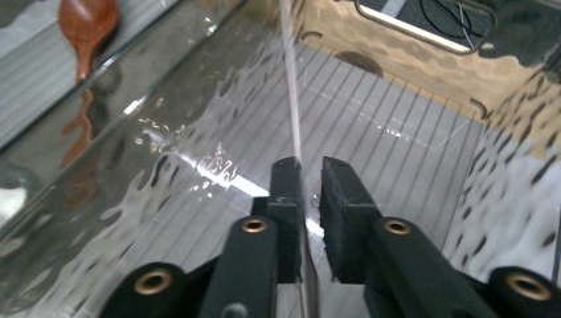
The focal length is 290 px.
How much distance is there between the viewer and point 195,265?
0.153 meters

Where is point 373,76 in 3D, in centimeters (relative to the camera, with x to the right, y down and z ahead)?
(7.0, -6.2, 21.6)

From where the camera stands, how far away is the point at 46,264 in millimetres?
106

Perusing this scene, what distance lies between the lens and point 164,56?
0.141m

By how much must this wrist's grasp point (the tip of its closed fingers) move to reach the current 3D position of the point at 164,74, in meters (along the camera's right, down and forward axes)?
(-0.055, -0.040, 0.001)

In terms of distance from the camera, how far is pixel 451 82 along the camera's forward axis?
0.664 feet

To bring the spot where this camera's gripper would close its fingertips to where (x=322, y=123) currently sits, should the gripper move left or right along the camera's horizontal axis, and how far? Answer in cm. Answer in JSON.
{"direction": "right", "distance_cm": 1.9}

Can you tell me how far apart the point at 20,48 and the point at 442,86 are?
0.313 m

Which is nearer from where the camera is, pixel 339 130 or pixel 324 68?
pixel 339 130

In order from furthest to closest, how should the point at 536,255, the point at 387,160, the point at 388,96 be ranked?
1. the point at 388,96
2. the point at 387,160
3. the point at 536,255

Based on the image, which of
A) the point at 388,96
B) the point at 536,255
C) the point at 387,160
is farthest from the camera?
the point at 388,96

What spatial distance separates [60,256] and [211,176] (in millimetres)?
82

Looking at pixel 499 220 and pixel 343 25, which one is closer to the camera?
pixel 499 220

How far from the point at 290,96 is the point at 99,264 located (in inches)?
5.88

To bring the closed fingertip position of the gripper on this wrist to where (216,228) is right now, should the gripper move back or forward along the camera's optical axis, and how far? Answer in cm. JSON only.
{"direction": "forward", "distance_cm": 4.9}

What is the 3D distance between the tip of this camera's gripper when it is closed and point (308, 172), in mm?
67

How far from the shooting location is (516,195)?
0.125m

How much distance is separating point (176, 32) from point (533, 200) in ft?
0.565

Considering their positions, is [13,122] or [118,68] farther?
[13,122]

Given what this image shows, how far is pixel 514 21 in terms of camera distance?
0.158 metres

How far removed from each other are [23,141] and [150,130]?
42 mm

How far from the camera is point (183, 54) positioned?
119mm

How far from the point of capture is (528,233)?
0.107 m

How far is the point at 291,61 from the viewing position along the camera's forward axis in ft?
0.718

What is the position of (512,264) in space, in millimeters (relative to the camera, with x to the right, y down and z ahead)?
(87, 40, 107)

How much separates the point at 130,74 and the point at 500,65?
21.4 centimetres

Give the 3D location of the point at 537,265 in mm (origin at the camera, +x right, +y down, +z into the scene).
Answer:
(86, 36, 96)
